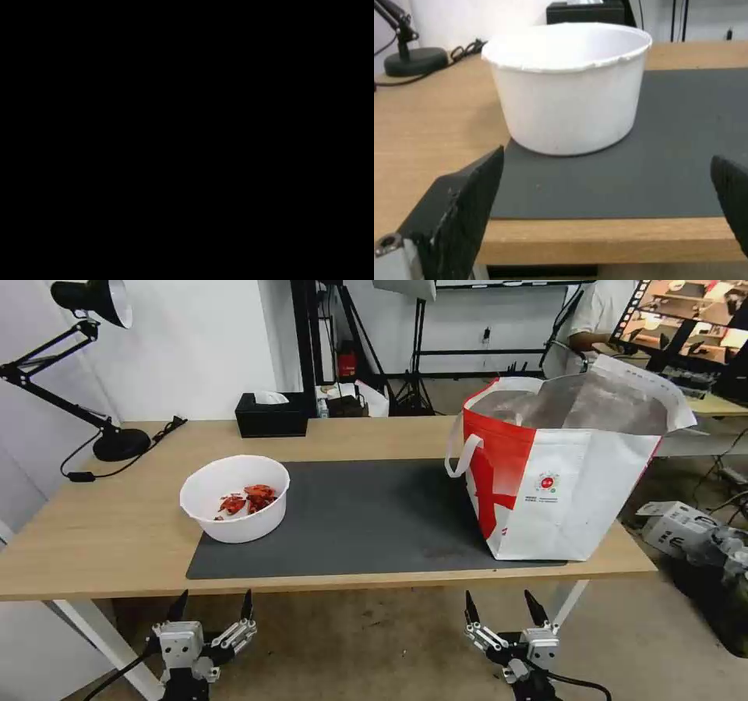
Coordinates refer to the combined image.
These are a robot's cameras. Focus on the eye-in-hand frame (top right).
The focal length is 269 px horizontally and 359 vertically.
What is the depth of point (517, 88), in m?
0.308
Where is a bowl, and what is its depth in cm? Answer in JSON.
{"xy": [569, 88], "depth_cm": 29.5}
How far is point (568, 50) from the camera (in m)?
0.473
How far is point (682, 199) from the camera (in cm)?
28.8
